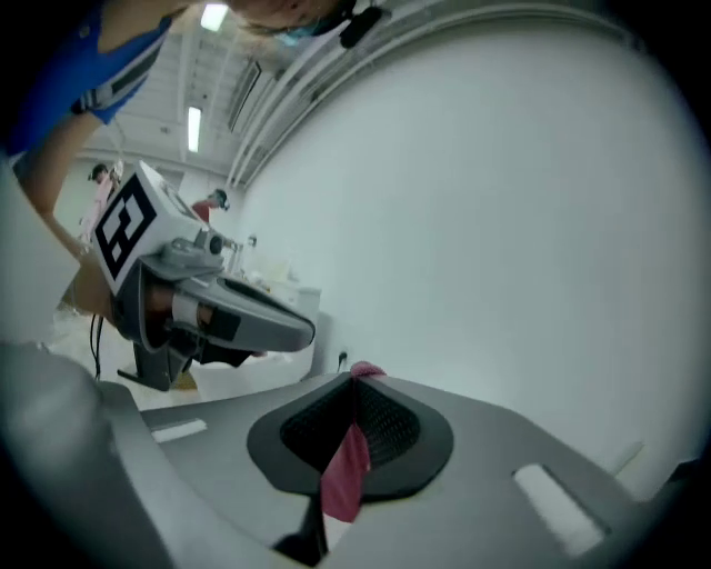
Question: farther from camera: the point at <352, 329> or the point at <236, 227>?
Answer: The point at <236, 227>

Question: farther from camera: the point at <488, 369> or the point at <342, 369>?
Answer: The point at <342, 369>

Question: In the actual world, the point at <439, 256> is how far from the point at <236, 227>?
Answer: 419.5 centimetres

Question: Quick check: how far is the point at <342, 369> from the point at <419, 220>?
Answer: 73.8 centimetres

Question: How far into the scene is the point at <419, 220>, counting from the camera?
Answer: 58.0 centimetres

Question: What is the distance between the camera and the point at <439, 256>?
Answer: 52.2 centimetres

Question: Find the distance between the point at <432, 272> and the camera.
Answer: 53.4 centimetres

